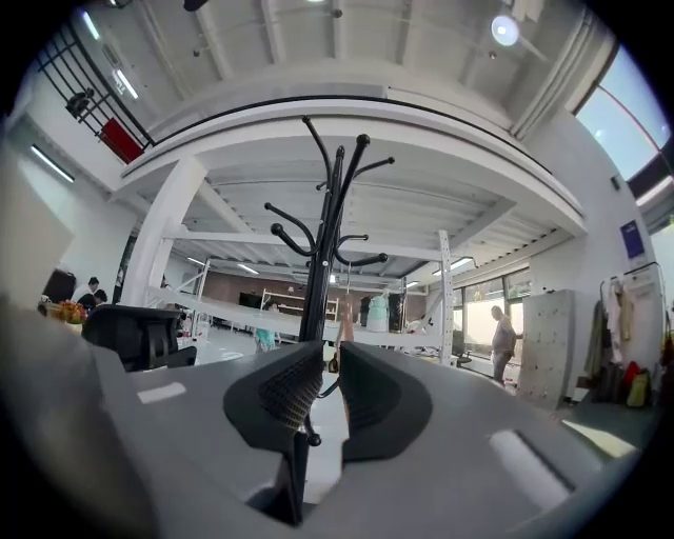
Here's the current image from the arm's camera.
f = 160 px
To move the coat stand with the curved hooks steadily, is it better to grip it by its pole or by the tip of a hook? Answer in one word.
Pole
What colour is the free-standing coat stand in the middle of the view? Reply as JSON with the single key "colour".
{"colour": "black"}
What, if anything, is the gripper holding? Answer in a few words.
Nothing, it looks empty
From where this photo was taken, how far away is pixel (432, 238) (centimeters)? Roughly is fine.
The camera is separated from pixel (432, 238) by 251 cm.
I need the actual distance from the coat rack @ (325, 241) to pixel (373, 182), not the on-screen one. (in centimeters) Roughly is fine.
The 3D distance between the coat rack @ (325, 241) and pixel (373, 182) comes to 156 cm.
